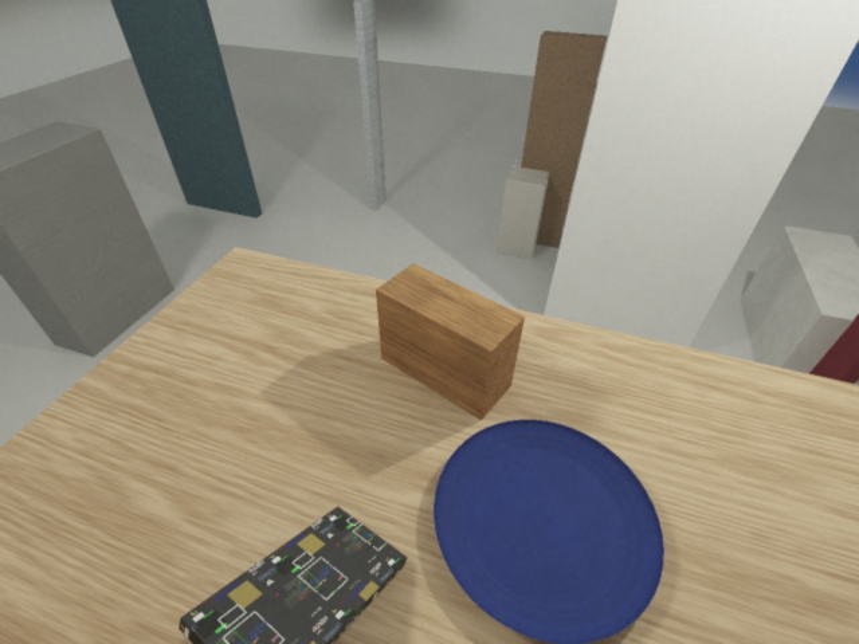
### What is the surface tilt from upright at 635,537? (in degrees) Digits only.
74

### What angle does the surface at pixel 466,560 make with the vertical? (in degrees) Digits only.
73

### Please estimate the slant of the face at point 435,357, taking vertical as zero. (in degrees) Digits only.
0

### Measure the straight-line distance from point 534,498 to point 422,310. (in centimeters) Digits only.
23

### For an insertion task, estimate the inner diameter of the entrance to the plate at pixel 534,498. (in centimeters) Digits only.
21

